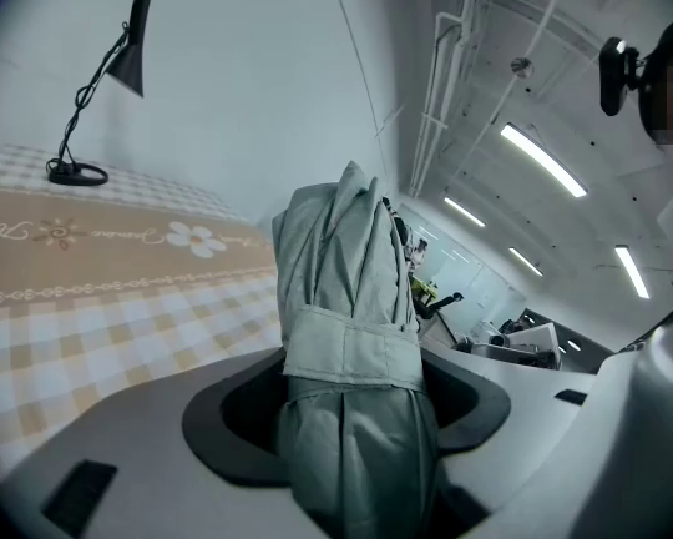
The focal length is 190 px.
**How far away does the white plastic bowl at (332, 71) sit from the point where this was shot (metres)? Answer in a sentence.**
I don't see a white plastic bowl.

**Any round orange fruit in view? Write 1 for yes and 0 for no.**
0

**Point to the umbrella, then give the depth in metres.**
(350, 344), 0.08 m

